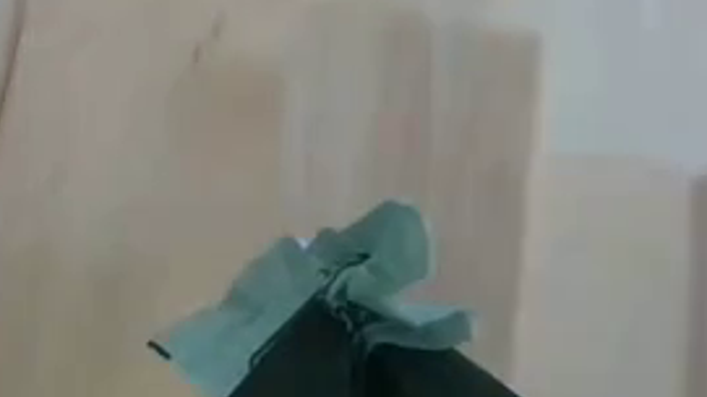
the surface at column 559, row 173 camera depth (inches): 6
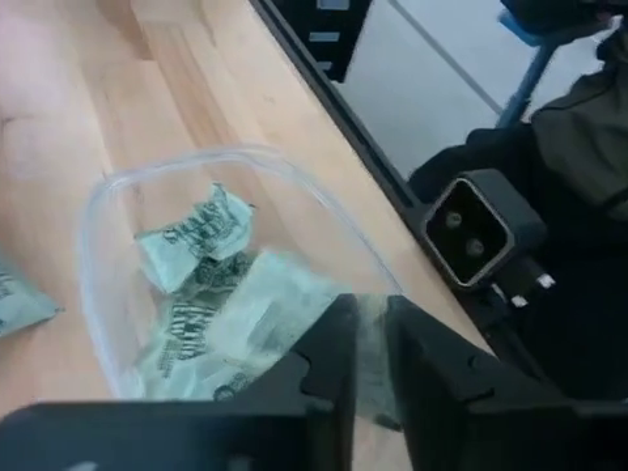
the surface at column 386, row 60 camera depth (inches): 83
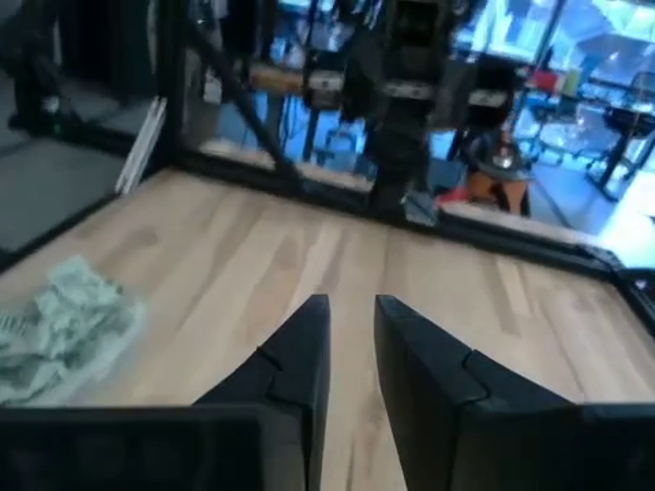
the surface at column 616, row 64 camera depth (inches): 153
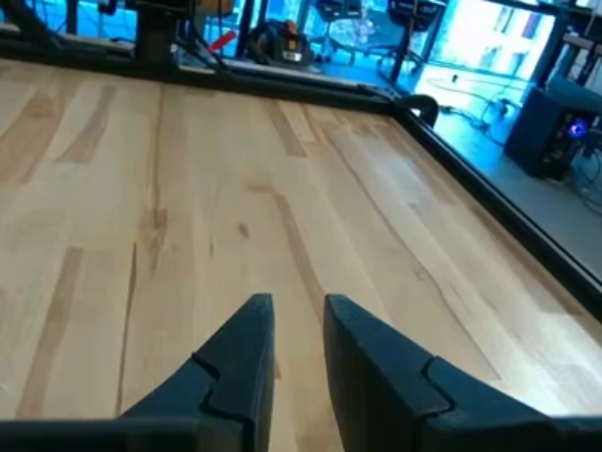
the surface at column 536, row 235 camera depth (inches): 19
